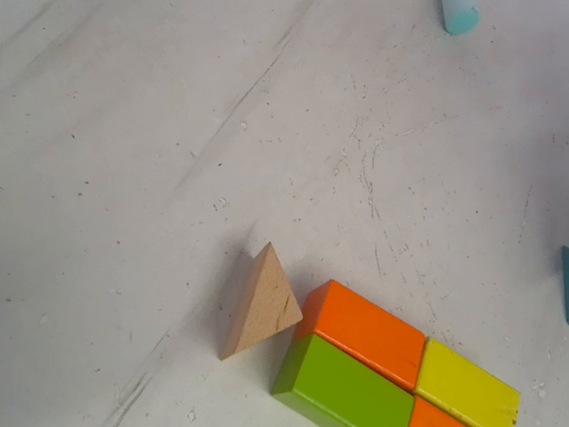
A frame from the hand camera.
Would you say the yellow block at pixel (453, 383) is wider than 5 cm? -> no
